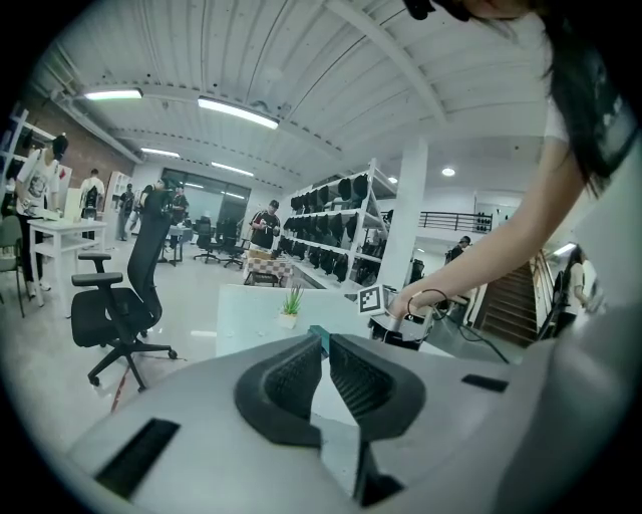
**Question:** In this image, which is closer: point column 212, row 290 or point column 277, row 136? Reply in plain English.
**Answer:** Between point column 277, row 136 and point column 212, row 290, the nearer to the camera turns out to be point column 212, row 290.

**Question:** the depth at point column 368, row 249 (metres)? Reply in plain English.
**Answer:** The distance from the camera to point column 368, row 249 is 1.80 m.

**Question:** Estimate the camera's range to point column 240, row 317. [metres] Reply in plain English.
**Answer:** Point column 240, row 317 lies at roughly 0.40 m from the camera.

